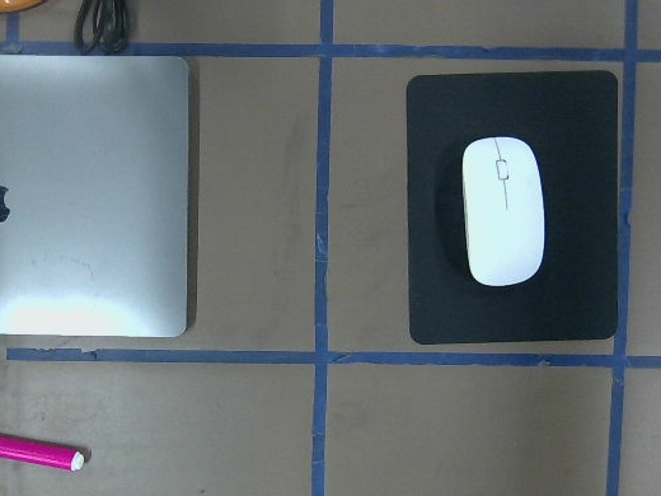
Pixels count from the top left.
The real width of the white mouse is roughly 0.059 meters.
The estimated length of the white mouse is 0.113 meters.
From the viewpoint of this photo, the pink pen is 0.470 meters away.
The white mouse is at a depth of 0.441 meters.
